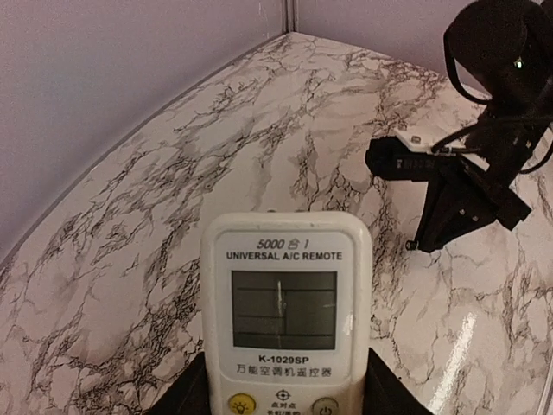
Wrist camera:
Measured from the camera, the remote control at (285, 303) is 7.5 cm away.
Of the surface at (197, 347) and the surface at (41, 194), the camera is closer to the surface at (197, 347).
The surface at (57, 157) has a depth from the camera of 38.5 cm.
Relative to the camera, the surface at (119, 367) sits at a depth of 24.6 cm.
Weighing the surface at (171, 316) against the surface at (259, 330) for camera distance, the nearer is the surface at (259, 330).
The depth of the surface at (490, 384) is 21.0 cm.
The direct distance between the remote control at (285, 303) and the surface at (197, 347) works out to 23.0 cm.
